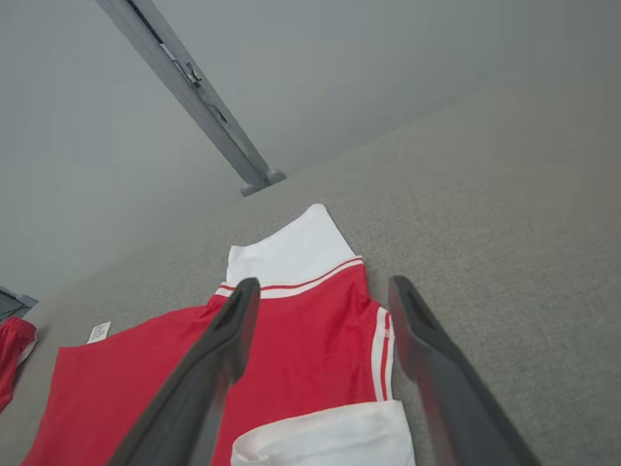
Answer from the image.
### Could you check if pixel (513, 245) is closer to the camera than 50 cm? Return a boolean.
true

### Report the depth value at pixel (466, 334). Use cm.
20.5 cm

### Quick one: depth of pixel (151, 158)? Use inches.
28.5 in

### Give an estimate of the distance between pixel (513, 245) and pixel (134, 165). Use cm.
75.7 cm

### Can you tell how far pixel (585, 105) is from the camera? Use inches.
11.7 in

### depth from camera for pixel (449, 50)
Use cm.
57.7 cm

